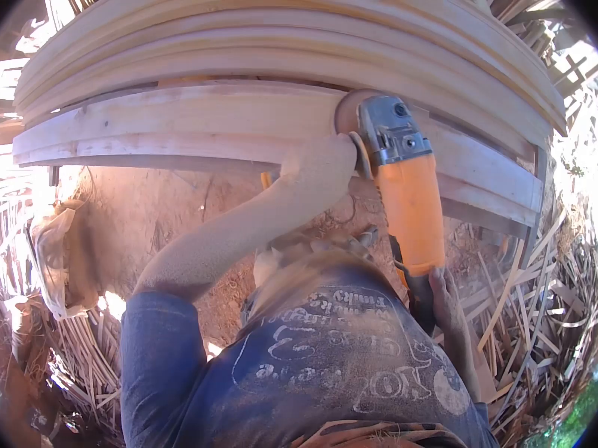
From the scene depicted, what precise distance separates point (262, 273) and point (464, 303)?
1619 mm

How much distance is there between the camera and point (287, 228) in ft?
0.793

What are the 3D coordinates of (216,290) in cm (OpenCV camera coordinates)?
(-52.9, 42.7, 136.3)

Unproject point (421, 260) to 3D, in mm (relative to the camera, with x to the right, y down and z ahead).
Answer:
(174, 51, 290)

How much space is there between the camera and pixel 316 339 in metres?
0.195

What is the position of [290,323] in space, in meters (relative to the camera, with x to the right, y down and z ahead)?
(-0.008, 0.101, 0.218)

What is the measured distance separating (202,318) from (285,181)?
4.878 ft

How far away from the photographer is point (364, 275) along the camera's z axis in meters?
0.358

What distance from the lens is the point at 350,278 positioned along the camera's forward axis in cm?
33.8

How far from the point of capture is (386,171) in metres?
0.273

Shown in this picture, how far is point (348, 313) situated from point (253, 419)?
0.171 metres

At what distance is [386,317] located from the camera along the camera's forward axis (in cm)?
25.6

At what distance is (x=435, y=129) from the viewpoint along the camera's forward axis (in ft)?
1.231

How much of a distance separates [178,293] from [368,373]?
22.0 centimetres

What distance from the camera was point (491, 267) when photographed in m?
1.228

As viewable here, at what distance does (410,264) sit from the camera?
30.0 cm
